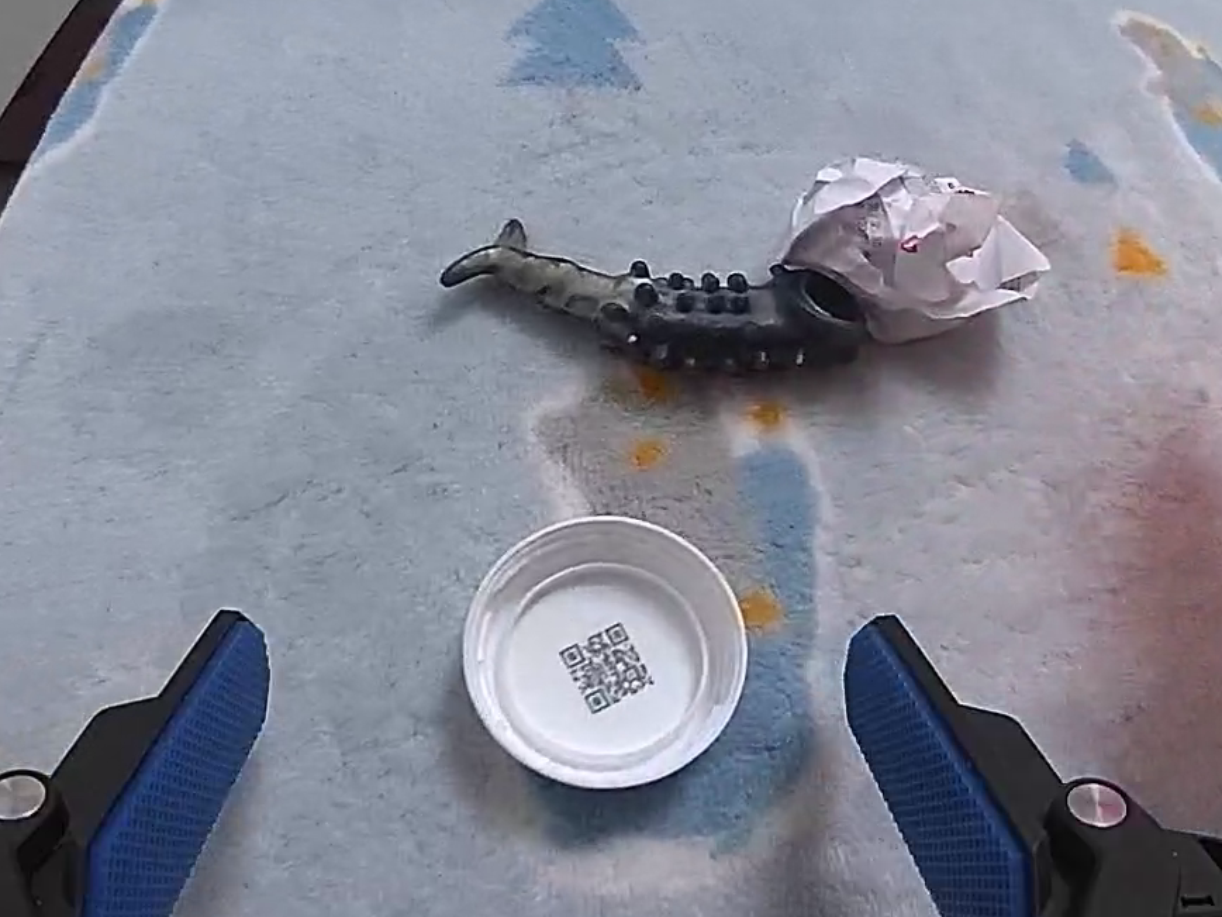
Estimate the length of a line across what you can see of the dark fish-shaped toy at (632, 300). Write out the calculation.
Physical span ≈ 7.7 cm
Edge pixels: (446, 268), (864, 341)
Apparent span = √((864 − 446)² + (341 − 268)²) = 424 px
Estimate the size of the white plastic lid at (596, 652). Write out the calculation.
Physical span ≈ 4.1 cm
Edge pixels: (463, 652), (745, 652)
Apparent span = 745 − 463 = 282 px
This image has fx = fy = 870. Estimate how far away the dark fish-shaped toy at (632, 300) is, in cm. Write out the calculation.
Distance from the camera = focal length × physical span / apparent span = 870 × 7.7 / 424 = 15.8 cm
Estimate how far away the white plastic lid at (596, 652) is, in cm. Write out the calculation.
Distance from the camera = focal length × physical span / apparent span = 870 × 4.1 / 282 = 12.6 cm
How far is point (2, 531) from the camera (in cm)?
13.7
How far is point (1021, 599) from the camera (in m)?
0.133
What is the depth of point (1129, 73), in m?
0.212
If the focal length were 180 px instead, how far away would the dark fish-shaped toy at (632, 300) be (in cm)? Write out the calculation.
Distance from the camera = focal length × physical span / apparent span = 180 × 7.7 / 424 = 3.3 cm
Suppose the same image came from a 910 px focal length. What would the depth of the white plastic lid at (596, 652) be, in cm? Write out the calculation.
Distance from the camera = focal length × physical span / apparent span = 910 × 4.1 / 282 = 13.2 cm
